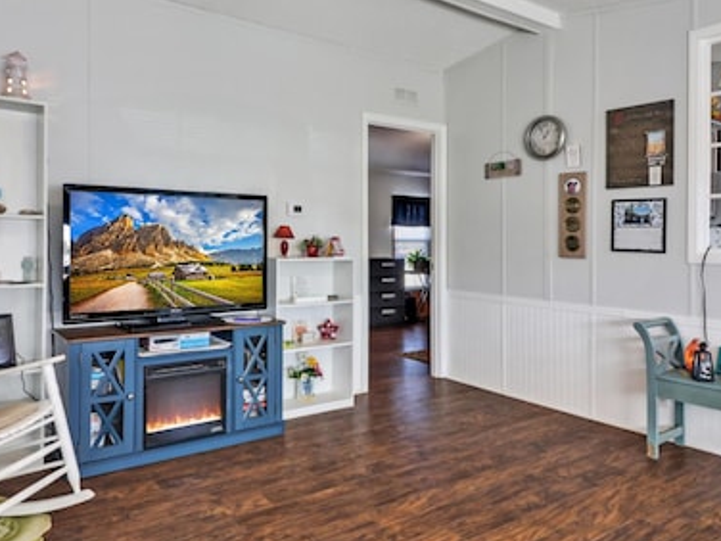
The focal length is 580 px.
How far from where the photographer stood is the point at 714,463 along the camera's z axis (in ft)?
10.8

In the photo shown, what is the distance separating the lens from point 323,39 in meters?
4.19

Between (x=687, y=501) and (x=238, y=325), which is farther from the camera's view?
(x=238, y=325)

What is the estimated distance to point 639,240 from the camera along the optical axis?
12.3ft

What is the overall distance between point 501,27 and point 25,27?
3166 mm

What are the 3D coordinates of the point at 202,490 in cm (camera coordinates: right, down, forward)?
(-75, 103, 278)

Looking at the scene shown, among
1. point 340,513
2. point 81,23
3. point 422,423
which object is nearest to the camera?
point 340,513

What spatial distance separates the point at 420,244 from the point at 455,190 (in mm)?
4129

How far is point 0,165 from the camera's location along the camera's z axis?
298 centimetres

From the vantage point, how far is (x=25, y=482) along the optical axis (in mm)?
2814

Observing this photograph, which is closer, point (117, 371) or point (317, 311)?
point (117, 371)

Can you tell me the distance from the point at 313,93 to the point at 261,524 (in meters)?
2.92

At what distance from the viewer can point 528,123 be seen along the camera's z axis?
4324mm

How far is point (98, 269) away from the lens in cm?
309

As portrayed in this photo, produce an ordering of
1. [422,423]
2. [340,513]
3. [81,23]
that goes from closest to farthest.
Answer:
1. [340,513]
2. [81,23]
3. [422,423]

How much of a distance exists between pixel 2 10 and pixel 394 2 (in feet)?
7.69

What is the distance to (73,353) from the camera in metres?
2.84

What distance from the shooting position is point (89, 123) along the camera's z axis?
10.6ft

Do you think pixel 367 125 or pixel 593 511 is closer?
pixel 593 511

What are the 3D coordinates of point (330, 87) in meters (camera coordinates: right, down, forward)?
(-0.23, -1.37, 4.29)

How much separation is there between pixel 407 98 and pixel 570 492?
10.3 feet

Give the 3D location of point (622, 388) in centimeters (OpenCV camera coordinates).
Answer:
(164, 74, 384)

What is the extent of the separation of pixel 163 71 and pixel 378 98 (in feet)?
5.68
